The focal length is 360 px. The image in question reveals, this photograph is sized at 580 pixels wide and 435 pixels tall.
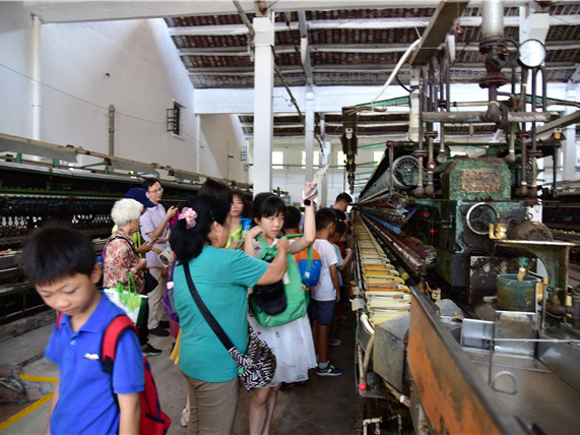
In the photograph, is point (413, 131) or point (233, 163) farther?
point (233, 163)

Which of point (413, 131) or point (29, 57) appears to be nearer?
point (413, 131)

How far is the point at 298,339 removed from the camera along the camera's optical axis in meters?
2.37

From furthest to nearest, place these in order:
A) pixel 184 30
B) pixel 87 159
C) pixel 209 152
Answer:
pixel 209 152 → pixel 184 30 → pixel 87 159

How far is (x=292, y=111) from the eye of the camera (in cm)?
1366

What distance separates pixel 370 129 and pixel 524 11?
11.9 m

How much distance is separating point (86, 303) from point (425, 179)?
3.79 meters

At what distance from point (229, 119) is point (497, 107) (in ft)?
50.6

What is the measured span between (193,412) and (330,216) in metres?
2.02

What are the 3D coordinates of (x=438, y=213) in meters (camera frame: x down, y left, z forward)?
(-0.03, -1.43, 3.48)

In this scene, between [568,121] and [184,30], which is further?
[184,30]

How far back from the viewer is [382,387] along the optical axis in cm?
203

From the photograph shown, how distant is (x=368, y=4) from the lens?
20.3 feet

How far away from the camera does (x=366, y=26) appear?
10054 mm

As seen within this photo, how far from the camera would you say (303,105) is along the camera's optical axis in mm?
13095

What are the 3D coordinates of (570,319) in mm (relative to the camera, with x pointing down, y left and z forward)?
(535, -1470, 1886)

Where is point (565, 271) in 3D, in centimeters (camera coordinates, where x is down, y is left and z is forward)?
(29, -146, 191)

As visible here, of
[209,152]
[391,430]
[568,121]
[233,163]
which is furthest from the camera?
[233,163]

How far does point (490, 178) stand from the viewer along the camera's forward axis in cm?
311

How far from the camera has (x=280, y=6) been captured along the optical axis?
6374 millimetres

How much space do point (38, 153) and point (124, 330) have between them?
443 cm

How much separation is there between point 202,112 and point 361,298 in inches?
499

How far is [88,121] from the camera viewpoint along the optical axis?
8.43 metres
